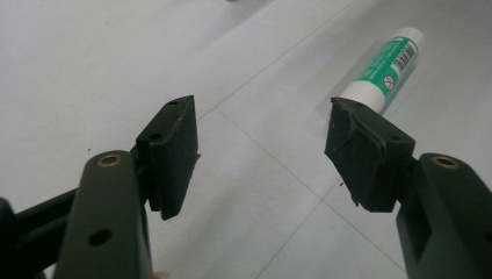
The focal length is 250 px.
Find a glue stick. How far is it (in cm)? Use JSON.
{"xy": [369, 90], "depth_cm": 15.2}
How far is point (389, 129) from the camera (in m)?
0.082
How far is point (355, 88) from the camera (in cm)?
15.5
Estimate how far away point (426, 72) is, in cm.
19.4
